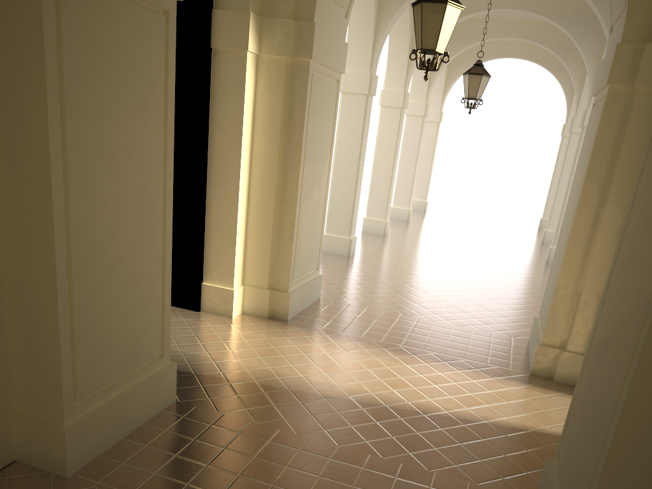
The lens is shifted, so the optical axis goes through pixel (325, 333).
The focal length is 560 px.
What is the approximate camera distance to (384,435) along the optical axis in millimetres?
5473

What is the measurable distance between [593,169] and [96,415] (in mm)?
5997

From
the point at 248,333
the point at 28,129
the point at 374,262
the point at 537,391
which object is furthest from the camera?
the point at 374,262

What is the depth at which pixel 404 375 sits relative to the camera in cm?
692

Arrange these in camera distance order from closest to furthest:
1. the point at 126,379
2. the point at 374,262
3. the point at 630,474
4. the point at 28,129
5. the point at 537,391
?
1. the point at 630,474
2. the point at 28,129
3. the point at 126,379
4. the point at 537,391
5. the point at 374,262

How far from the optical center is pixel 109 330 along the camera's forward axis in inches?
177

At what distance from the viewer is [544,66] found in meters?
20.8

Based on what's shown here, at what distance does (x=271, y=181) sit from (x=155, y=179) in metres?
3.30

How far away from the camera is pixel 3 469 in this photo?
432 cm

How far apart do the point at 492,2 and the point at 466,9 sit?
0.65 metres

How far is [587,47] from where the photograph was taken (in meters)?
13.8

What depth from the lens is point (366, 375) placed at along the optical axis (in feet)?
22.3

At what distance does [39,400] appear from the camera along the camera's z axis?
4233 mm

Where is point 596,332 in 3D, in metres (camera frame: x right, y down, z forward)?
(1.92, -0.01, 3.96)

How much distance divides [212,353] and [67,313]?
2.97 meters

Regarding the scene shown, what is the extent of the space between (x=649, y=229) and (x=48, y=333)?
395 cm

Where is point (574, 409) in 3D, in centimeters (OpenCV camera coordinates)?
(185, 56, 415)

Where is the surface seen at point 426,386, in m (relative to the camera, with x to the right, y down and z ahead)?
(1.21, 0.64, 6.69)

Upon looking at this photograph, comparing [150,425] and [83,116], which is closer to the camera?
[83,116]

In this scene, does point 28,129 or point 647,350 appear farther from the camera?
point 28,129

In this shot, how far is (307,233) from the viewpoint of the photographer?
8.52 meters

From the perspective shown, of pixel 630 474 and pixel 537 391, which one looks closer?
pixel 630 474

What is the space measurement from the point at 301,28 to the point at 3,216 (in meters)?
4.89
